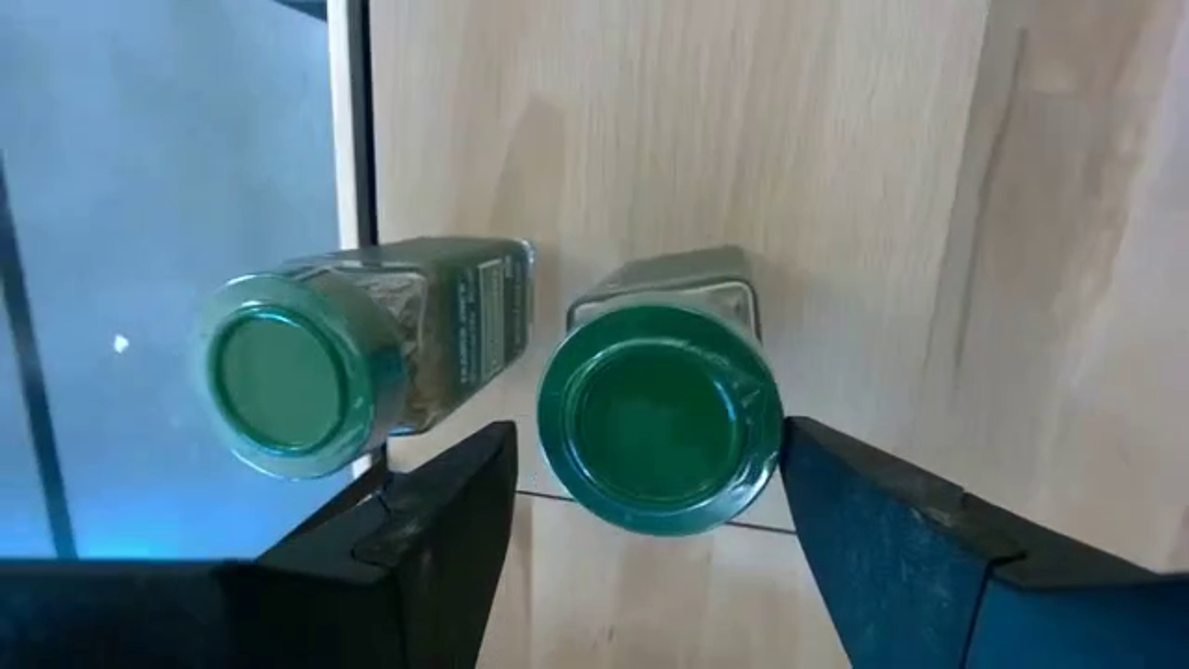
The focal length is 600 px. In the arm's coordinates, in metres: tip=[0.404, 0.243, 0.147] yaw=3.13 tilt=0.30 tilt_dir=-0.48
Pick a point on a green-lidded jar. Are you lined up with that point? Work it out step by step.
Green-lidded jar: pixel (658, 419)
Where the gripper would land: (654, 444)
Error right in the image ≈ 0.001 m
Error up in the image ≈ 0.007 m
Image right, in the arm's axes = (cos(yaw), sin(yaw)) = (cos(3.13), sin(3.13)) = (-1.000, 0.012)
Image up, in the arm's axes = (-sin(yaw), cos(yaw)) = (-0.012, -1.000)
Move = error right * image right + error up * image up = 0.001 * (-1.000, 0.012) + 0.007 * (-0.012, -1.000) = (-0.001, -0.007) m
Goal = tip + move = (0.404, 0.243) + (-0.001, -0.007) = (0.403, 0.236) m
Length of the move = sqrt((-0.001)^2 + (-0.007)^2) = 0.007 m
Lined up (within 0.02 m)? 0.007 < 0.02, so yes
